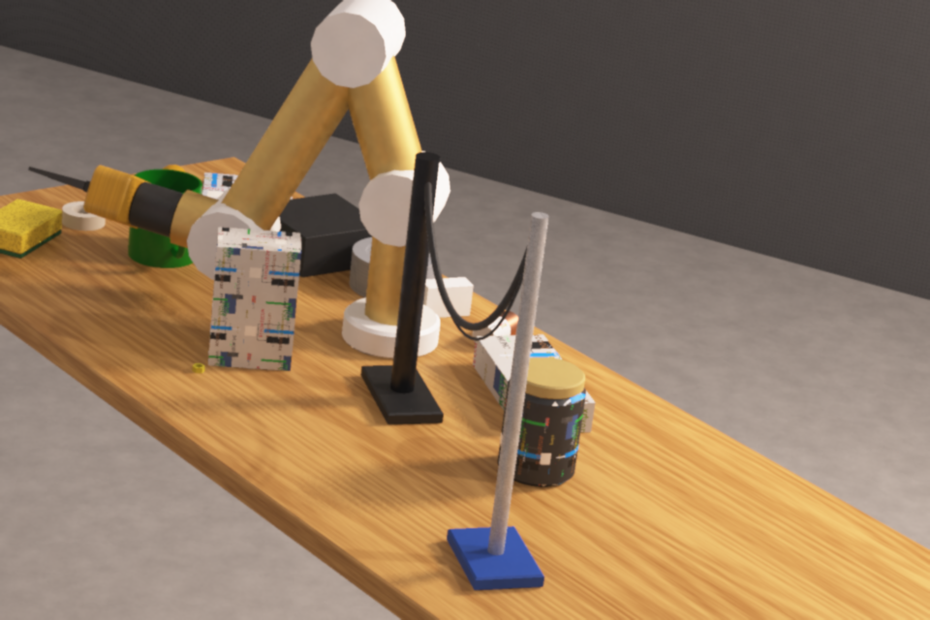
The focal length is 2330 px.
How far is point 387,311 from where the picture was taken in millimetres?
2805

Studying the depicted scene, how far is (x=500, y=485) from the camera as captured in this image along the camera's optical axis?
2333mm

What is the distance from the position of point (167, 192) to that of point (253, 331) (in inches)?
9.19

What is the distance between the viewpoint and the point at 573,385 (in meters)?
2.505

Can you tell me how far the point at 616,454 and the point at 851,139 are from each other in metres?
2.810

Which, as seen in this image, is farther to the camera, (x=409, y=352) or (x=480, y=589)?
(x=409, y=352)

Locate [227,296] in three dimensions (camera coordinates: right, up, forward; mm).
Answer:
(-275, 15, 2699)

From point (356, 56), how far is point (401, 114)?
0.309 ft

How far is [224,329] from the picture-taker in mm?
2716

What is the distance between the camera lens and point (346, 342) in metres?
2.837

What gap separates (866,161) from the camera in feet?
17.390

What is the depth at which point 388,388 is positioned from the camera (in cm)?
269.5

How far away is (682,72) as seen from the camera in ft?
17.825

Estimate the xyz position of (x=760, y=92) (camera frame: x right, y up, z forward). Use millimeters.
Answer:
(680, 500, 5362)

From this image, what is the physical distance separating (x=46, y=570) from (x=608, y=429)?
1.432m

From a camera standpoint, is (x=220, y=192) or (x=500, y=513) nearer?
(x=500, y=513)

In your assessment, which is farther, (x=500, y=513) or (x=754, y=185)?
(x=754, y=185)
